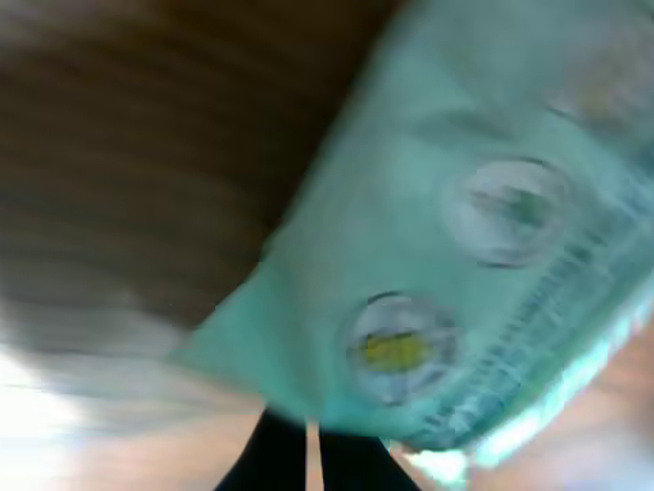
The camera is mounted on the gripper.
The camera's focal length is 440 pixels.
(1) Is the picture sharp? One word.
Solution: No
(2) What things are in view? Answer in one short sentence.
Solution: A pale green packet, a brown surface and dark gripper tips are in view.
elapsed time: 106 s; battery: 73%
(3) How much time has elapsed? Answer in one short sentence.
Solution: The elapsed time is 106 s.
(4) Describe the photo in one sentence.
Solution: A blurry close-up shows a pale green packet with round printed pictures above a brown surface, with dark gripper tips at the bottom edge.
(5) Let me know the depth of the pale green packet at column 507, row 259. No need to be exact. Say it as you would aloud.
Solution: seven centimetres
